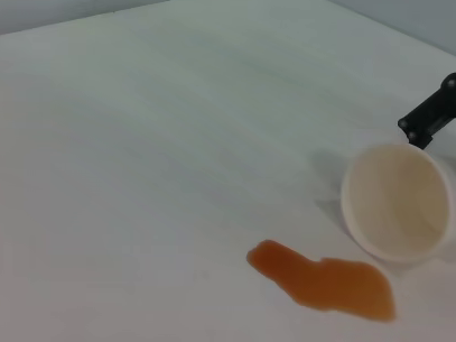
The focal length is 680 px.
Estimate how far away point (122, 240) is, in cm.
36.2
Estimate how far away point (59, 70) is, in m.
0.514
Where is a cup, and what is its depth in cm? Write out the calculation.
Pixel: (409, 202)
Edges: (389, 260), (427, 153)
Apparent size = √((427 - 389)² + (260 - 153)²) = 114 px
Physical size ≈ 6.9 cm
Distance = focal length × physical size / apparent size = 680 × 6.9 / 114 = 41.2 cm
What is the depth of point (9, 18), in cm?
57.3
